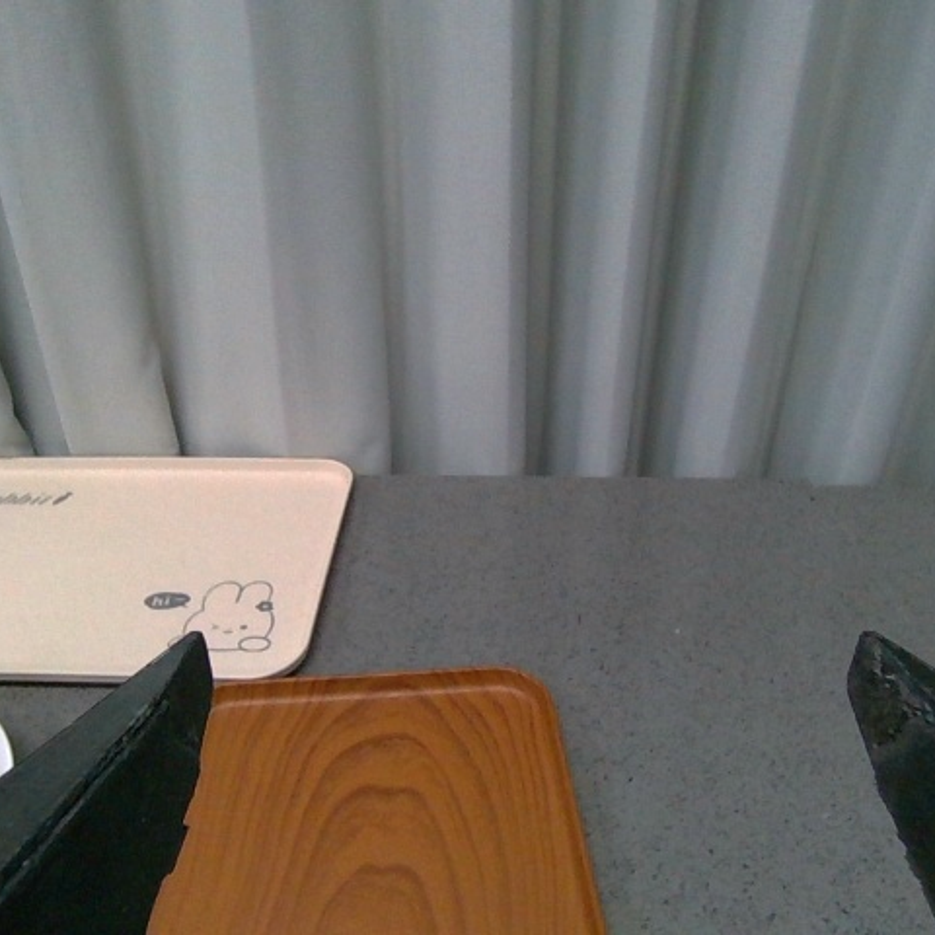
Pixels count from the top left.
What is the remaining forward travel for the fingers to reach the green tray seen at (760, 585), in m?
I don't see any green tray in this image.
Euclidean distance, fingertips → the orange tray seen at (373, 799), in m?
Around 0.344 m, I'd say.
